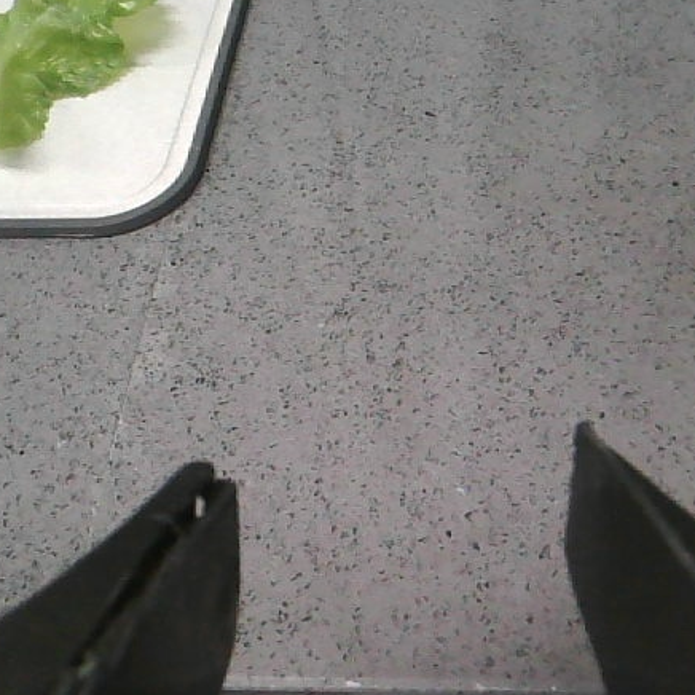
- Does the plate at pixel column 120, row 157 sit on the left-hand side of the gripper in this picture? (yes/no)
- Yes
- Would a 0.6 m advance of the TCP along its approach vector fall short of the plate at pixel column 120, row 157? (yes/no)
- No
